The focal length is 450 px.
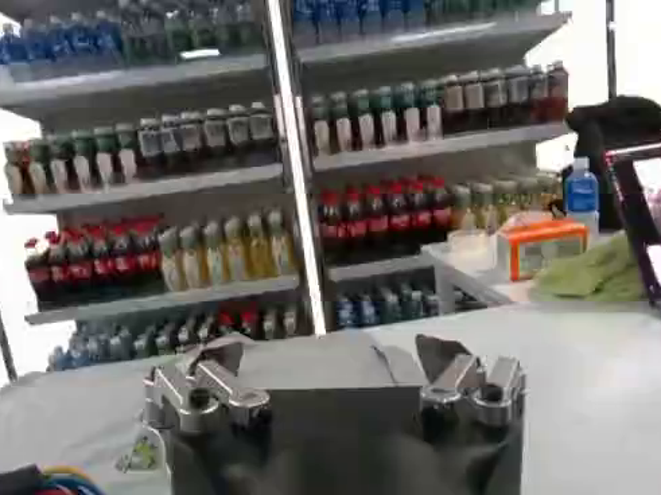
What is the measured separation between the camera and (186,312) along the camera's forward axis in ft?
5.40

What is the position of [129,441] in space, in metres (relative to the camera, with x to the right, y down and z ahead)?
(-0.212, 0.205, 0.458)

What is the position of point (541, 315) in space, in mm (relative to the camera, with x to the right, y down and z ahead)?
(319, 103, 676)

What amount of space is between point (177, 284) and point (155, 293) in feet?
0.24

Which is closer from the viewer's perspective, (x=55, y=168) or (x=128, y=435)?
(x=128, y=435)

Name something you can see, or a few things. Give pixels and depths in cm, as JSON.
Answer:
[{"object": "shirt", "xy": [86, 409], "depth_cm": 54.5}]

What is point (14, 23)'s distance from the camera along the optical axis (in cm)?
138.1

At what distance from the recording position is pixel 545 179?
1.47 m

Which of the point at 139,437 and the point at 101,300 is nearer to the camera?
the point at 139,437

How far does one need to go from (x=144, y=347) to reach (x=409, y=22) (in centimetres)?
136.4

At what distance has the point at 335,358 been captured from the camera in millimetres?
602

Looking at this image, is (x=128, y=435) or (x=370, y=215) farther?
(x=370, y=215)

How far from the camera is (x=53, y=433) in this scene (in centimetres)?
49.6

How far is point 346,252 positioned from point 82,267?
850 mm

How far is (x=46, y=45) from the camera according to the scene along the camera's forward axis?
1.36m

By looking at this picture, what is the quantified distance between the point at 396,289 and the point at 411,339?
37.44 inches

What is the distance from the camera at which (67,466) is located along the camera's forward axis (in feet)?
1.40

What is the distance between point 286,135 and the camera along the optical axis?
1.25 meters
